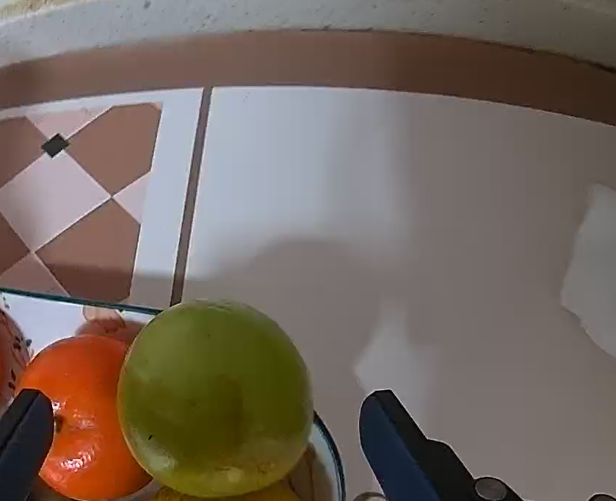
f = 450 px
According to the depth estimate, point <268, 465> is ten centimetres from the camera.
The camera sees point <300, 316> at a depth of eighteen centimetres.
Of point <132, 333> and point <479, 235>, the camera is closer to point <132, 333>.
